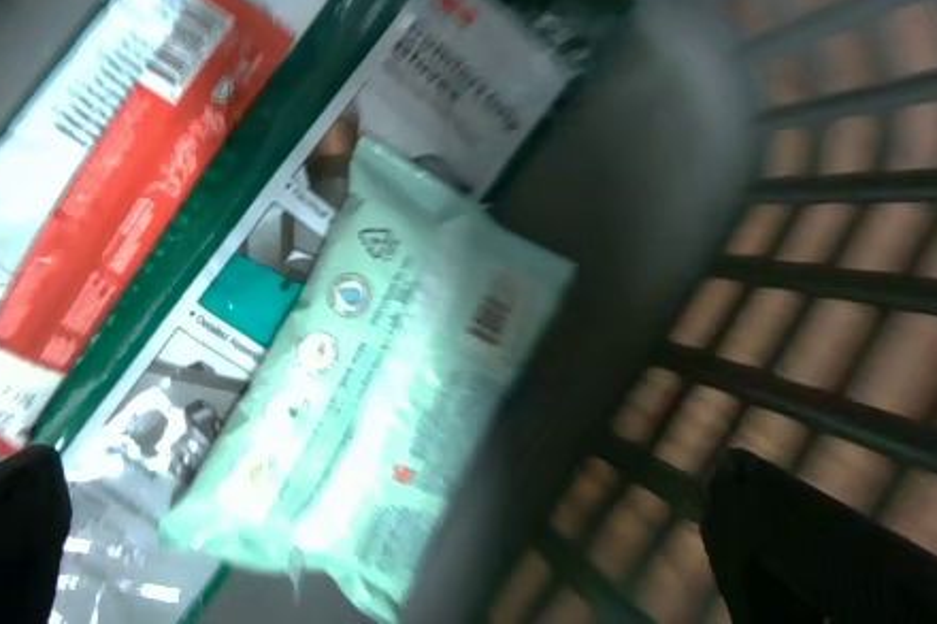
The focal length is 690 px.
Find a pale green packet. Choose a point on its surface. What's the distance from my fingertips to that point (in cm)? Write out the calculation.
Where the fingertips would meet: pixel (373, 486), depth ≈ 9.5 cm
Pale green packet: pixel (409, 333), depth ≈ 21.6 cm
Forward = object depth − fingertip depth = 21.6 − 9.5 = 12.1 cm
Right of the fingertips ≈ 1.0 cm
Down from the fingertips ≈ -0.5 cm
Distance = √(forward² + right² + down²) = √(12.1² + 1.0² + (-0.5)²) = 12.2 cm
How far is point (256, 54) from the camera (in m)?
0.212
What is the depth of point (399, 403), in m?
0.216
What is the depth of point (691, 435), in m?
0.207
